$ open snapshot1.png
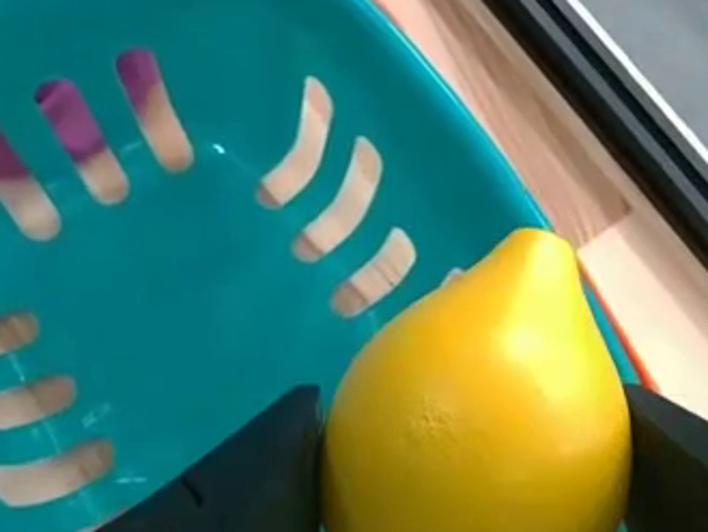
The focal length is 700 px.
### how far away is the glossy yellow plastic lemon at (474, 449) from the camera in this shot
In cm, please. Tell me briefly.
About 8.3 centimeters from the camera.

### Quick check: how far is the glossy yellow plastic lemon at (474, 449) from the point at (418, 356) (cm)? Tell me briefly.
Best guess: 1.4 centimeters.

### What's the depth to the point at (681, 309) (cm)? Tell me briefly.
The depth is 27.6 centimeters.

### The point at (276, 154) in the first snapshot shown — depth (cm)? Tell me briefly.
Somewhere near 27.8 centimeters.

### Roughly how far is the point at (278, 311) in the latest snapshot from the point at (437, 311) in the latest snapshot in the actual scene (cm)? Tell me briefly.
My estimate is 17.6 centimeters.

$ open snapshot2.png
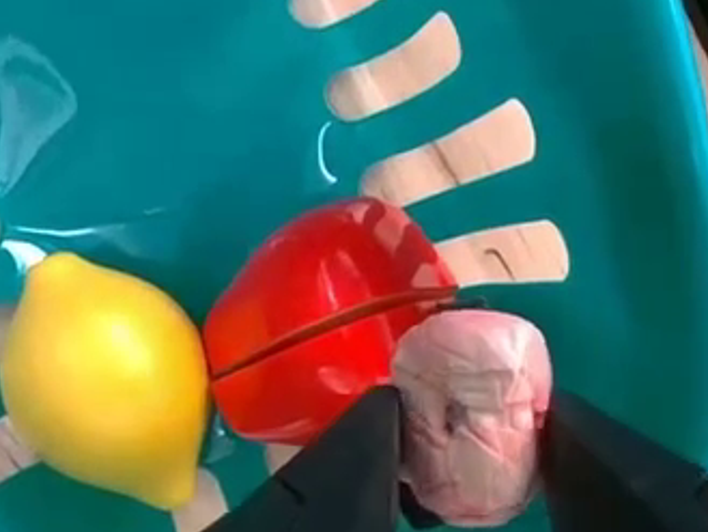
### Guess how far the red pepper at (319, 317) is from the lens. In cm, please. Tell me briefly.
The camera is 14.7 centimeters from the red pepper at (319, 317).

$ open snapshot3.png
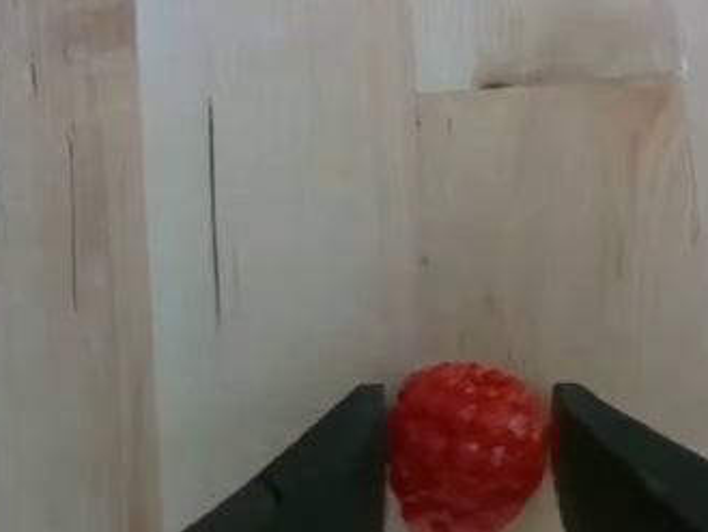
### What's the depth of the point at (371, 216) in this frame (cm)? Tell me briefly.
The camera is 10.8 centimeters from the point at (371, 216).

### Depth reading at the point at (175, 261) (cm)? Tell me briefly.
Roughly 11.1 centimeters.

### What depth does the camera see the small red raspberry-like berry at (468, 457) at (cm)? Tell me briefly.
Depth: 9.1 centimeters.

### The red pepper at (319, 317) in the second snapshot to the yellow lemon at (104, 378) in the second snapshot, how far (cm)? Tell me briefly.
4.8 centimeters

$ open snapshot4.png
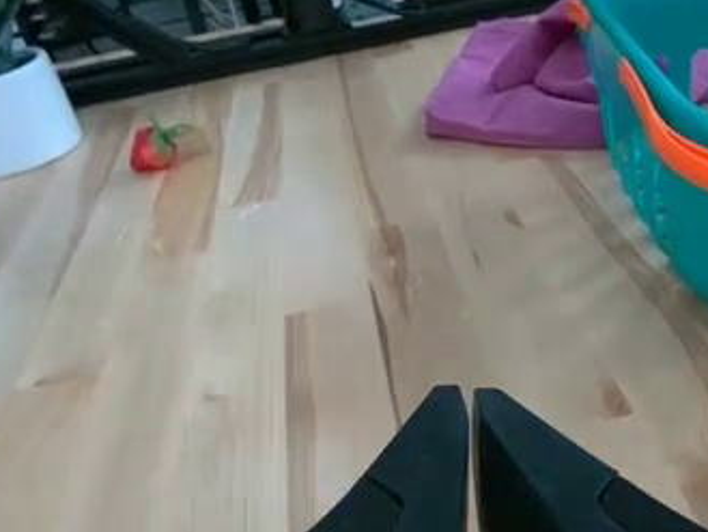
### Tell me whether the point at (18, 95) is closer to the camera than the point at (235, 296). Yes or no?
No

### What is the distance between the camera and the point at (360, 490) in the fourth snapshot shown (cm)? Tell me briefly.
7.1 centimeters or so.

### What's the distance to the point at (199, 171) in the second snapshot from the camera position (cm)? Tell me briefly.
Somewhere near 19.4 centimeters.

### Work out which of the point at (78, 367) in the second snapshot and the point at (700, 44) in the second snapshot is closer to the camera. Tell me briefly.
The point at (78, 367) in the second snapshot is the nearer one.

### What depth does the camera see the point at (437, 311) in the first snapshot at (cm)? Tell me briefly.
About 9.5 centimeters from the camera.

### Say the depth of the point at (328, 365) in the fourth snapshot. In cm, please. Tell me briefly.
Around 31.1 centimeters.

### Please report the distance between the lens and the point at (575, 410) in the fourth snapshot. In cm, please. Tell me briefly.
That's 25.9 centimeters.

